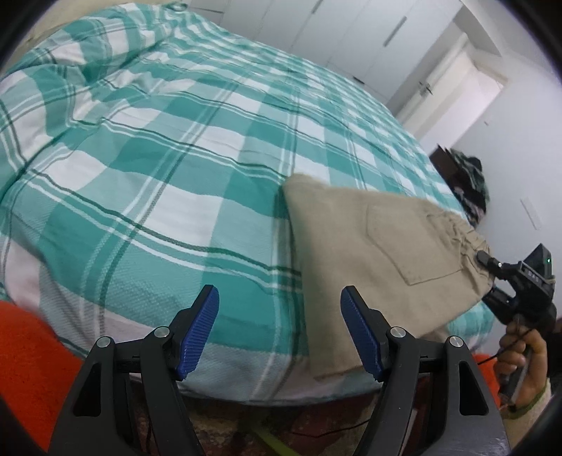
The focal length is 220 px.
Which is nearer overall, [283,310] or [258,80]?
[283,310]

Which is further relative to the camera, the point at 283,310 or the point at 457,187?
the point at 457,187

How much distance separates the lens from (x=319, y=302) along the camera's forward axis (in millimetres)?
177

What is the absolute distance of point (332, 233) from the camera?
0.229m

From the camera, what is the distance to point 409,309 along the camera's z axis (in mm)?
181

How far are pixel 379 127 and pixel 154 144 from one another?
35.00 inches

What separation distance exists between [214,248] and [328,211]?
0.452 feet

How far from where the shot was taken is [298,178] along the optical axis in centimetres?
29.8

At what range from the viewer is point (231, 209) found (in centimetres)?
25.7

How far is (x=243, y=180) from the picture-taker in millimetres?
299

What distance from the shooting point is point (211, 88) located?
416 millimetres

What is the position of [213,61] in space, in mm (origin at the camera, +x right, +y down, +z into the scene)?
(-216, -567, 535)

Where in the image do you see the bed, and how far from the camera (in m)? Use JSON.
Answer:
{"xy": [175, 158], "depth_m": 0.269}

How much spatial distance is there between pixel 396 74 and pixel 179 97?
2384 millimetres

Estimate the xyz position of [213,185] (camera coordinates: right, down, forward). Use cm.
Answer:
(-8.5, -6.0, 26.8)

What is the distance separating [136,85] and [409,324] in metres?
0.656

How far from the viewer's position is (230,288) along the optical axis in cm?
18.8

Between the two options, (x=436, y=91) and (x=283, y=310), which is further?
(x=436, y=91)
